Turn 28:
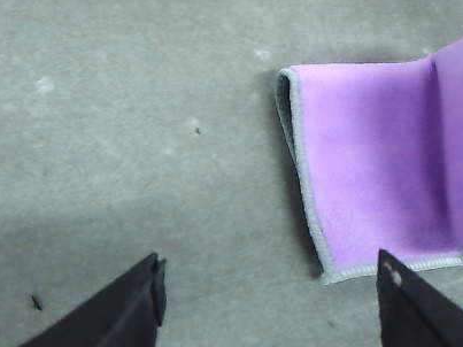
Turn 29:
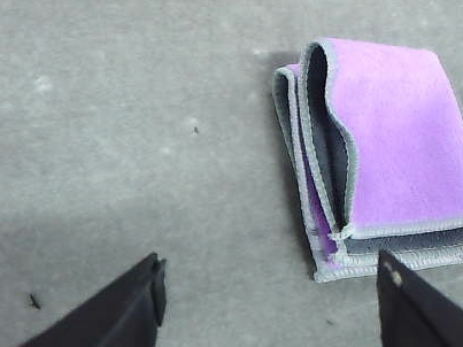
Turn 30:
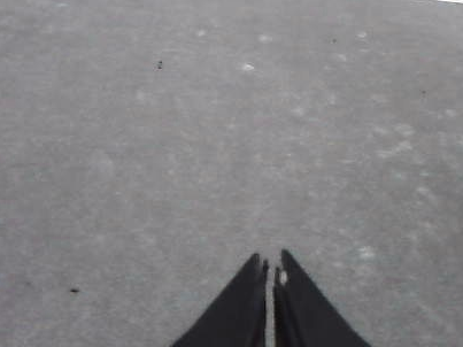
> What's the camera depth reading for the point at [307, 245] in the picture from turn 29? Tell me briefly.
28.3cm from the camera.
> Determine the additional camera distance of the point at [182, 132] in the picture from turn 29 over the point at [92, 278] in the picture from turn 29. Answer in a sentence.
It's 4.0cm deeper.
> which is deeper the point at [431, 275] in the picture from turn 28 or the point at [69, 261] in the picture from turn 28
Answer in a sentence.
The point at [431, 275] in the picture from turn 28 is more distant.
